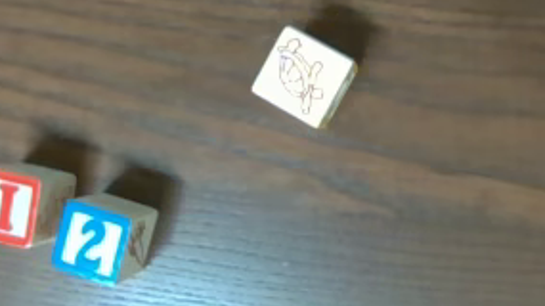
Tell me the width of the white block seen at column 305, row 77 in the real world. -> 3.3 centimeters
Estimate depth: the white block seen at column 305, row 77. -> I'd estimate 23.9 centimeters.
From where this photo was taken, how far away is the blue-lettered block seen at column 106, row 232? -> Maybe 25.3 centimeters.
